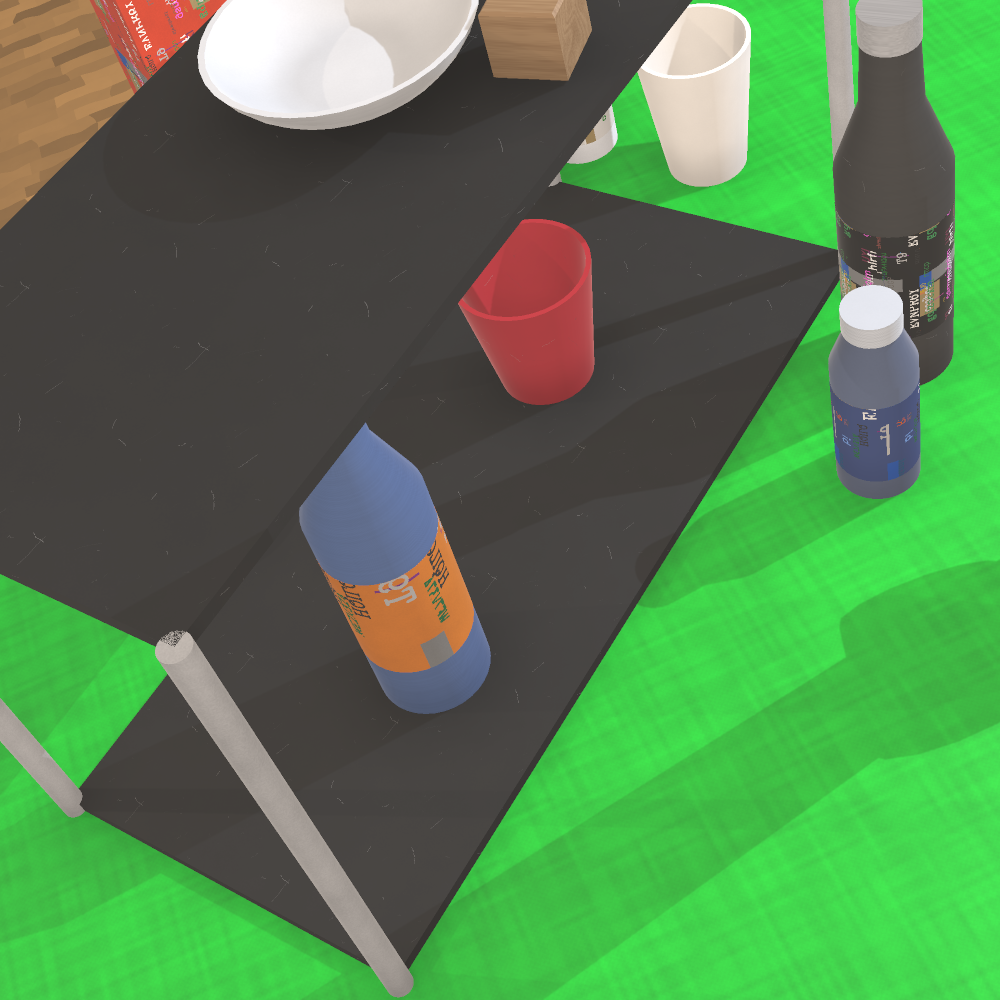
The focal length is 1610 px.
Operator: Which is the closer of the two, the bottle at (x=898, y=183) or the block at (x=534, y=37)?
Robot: The block
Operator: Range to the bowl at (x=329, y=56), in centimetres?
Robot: 70.4 centimeters
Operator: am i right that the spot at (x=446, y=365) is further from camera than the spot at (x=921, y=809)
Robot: Yes
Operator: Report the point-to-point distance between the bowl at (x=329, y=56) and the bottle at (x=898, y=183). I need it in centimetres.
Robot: 28.4 centimeters
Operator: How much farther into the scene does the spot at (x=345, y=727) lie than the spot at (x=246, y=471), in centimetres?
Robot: 26.2 centimeters
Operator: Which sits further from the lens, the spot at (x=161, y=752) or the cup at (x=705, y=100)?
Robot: The cup at (x=705, y=100)
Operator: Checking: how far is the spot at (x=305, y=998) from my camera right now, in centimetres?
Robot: 75.0 centimeters
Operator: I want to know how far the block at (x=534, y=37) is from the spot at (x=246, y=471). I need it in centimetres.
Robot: 22.1 centimeters
